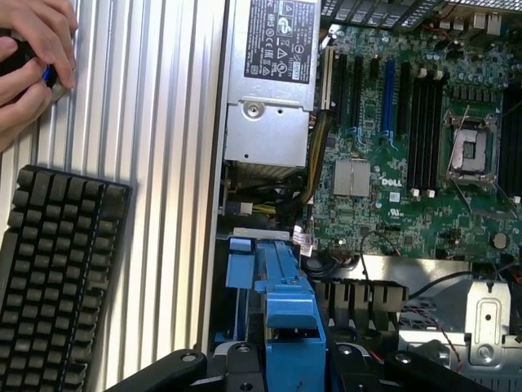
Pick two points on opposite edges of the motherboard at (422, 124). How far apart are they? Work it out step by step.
Real size ≈ 28.9 cm
Opposite edges: (414, 257), (429, 25)
Size in the image = √((429 − 414)² + (257 − 25)²) = 232 px
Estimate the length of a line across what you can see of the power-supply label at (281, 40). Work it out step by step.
Real size ≈ 4.9 cm
Opposite edges: (247, 38), (311, 43)
Size in the image = √((311 − 247)² + (43 − 38)²) = 64 px
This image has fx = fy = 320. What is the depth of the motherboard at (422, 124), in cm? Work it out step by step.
Depth = focal length × real size / size in the image = 320 × 28.9 / 232 = 39.9 cm
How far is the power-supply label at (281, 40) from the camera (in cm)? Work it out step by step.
Depth = focal length × real size / size in the image = 320 × 4.9 / 64 = 24.5 cm
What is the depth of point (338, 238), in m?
0.393
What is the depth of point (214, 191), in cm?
23.3
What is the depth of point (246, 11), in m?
0.240
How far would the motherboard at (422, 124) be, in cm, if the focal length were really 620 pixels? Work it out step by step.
Depth = focal length × real size / size in the image = 620 × 28.9 / 232 = 77.2 cm
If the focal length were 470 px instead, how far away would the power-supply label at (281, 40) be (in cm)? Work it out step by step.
Depth = focal length × real size / size in the image = 470 × 4.9 / 64 = 36.0 cm
